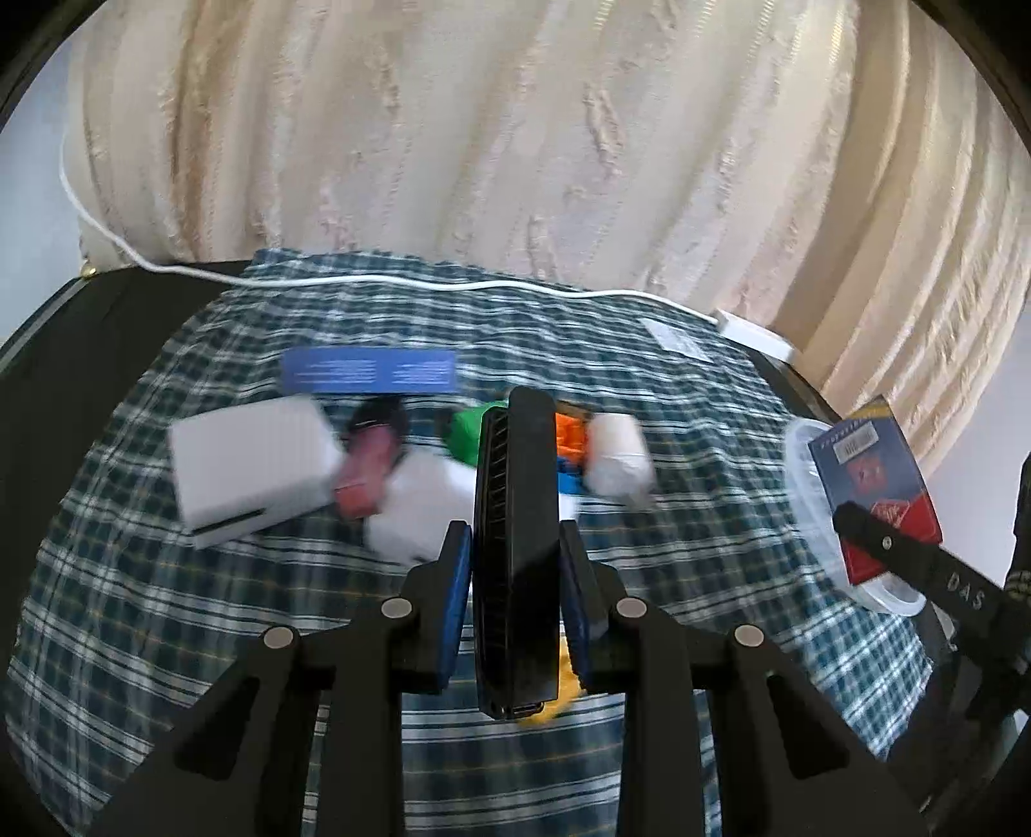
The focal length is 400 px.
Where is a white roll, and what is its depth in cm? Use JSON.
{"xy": [615, 457], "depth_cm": 21.1}
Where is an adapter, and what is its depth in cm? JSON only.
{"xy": [754, 331], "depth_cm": 52.3}
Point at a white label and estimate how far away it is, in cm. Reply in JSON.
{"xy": [674, 335], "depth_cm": 46.1}
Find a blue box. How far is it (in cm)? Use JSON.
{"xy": [370, 372], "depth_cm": 20.5}
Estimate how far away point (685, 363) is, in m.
0.400
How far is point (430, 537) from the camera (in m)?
0.158
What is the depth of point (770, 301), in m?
0.526
